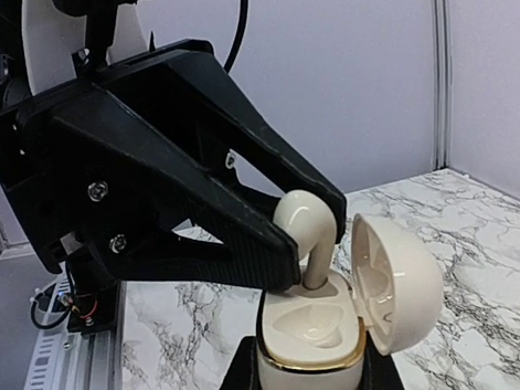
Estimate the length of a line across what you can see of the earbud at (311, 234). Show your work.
True size ~ 2.3 cm
Opposite edges: (290, 191), (329, 271)
Size in the image = sqrt((329 - 290)**2 + (271 - 191)**2) = 89 px
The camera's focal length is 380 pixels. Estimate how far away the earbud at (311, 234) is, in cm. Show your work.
Depth = focal length * true size / size in the image = 380 * 2.3 / 89 = 9.8 cm
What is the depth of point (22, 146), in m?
0.10
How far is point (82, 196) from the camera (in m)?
0.11
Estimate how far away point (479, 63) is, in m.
0.74
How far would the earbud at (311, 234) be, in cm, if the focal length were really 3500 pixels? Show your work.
Depth = focal length * true size / size in the image = 3500 * 2.3 / 89 = 90.4 cm
